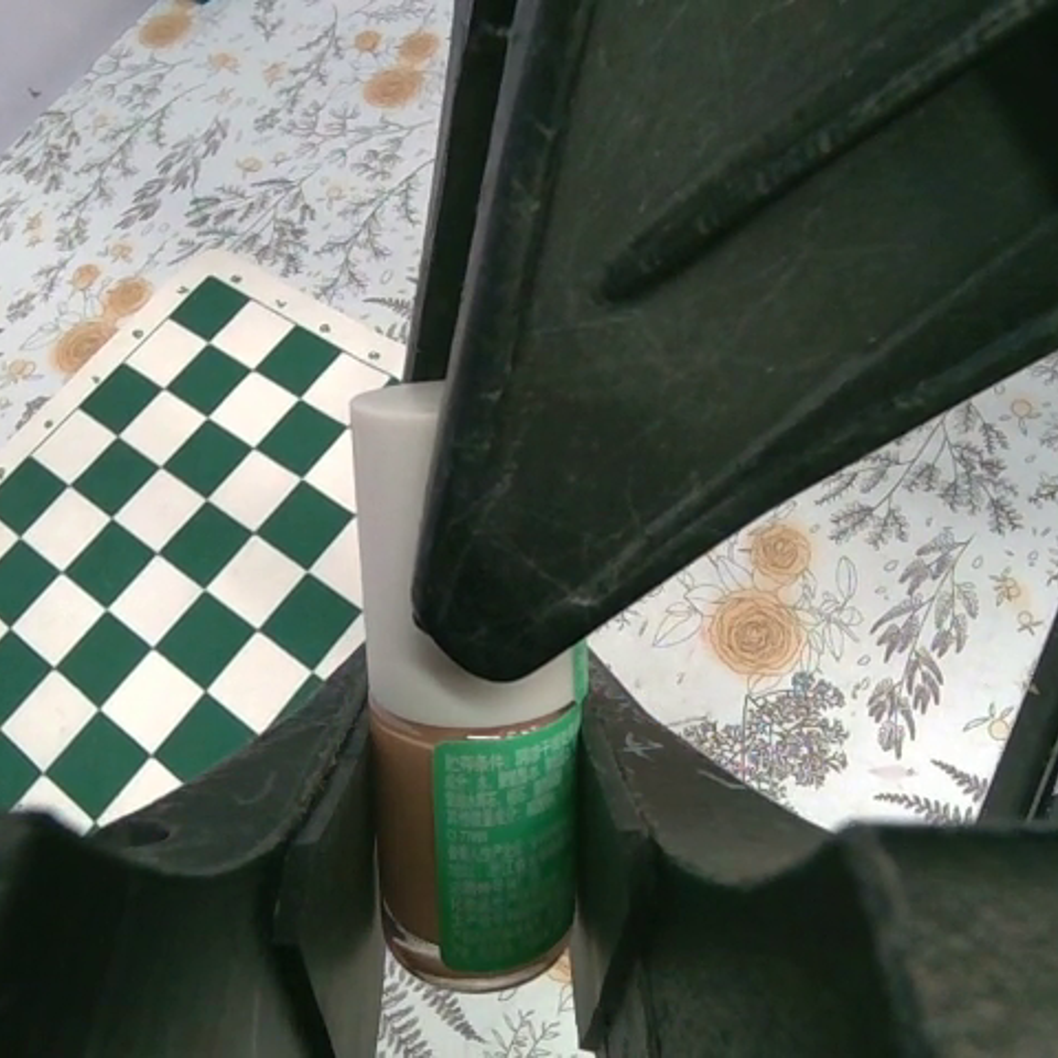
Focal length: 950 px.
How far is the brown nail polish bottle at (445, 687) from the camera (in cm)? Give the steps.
Actual size ≈ 2.3 cm
Endpoints: (372, 692), (577, 679)
Size in pixels = √((577 − 372)² + (692 − 679)²) = 205 px
Depth = focal length × actual size ÷ size in pixels = 950 × 2.3 ÷ 205 = 10.7 cm
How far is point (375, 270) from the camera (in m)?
0.549
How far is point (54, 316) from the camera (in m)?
0.573
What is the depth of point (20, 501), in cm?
51.2
